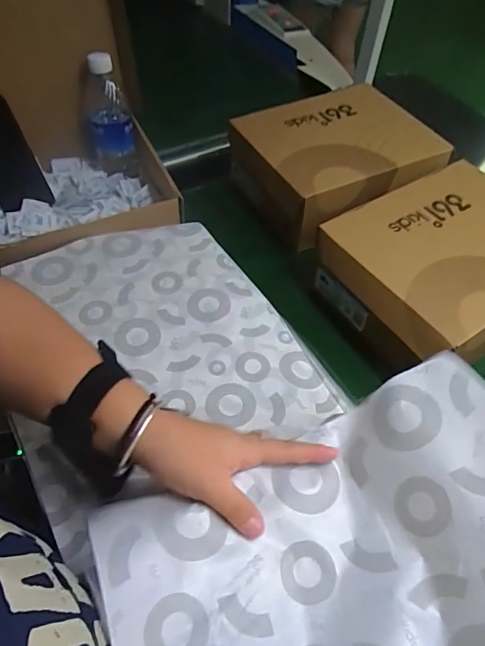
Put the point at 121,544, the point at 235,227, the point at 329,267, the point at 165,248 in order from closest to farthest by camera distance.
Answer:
the point at 121,544 < the point at 165,248 < the point at 329,267 < the point at 235,227

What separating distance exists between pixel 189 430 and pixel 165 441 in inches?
0.72

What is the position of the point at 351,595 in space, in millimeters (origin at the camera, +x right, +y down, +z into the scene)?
(67, 167, 285)

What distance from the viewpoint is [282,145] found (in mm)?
701

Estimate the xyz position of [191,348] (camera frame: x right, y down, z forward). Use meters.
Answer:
(-0.053, 0.026, 0.481)

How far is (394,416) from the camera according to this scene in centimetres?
32.9

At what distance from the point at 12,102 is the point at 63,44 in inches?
5.38

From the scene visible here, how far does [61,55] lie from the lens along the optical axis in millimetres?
544

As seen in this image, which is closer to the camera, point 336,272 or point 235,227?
point 336,272

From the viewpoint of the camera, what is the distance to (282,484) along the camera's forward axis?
32.9cm

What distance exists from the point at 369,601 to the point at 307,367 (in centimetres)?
23.8

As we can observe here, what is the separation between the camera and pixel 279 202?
0.698 m

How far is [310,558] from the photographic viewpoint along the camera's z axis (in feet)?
0.988

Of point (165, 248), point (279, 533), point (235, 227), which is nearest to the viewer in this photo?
point (279, 533)

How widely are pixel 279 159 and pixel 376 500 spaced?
0.521 metres

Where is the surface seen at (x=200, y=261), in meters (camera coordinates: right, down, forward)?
(-0.050, -0.074, 0.557)

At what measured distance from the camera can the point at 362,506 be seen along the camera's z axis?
31.9cm

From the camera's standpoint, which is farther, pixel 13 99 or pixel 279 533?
pixel 13 99

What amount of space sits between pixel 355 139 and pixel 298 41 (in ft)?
1.743

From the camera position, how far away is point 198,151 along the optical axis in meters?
0.919

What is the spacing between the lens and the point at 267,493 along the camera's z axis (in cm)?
32.4

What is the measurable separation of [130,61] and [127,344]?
1.643 ft

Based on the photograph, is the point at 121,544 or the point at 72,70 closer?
the point at 121,544
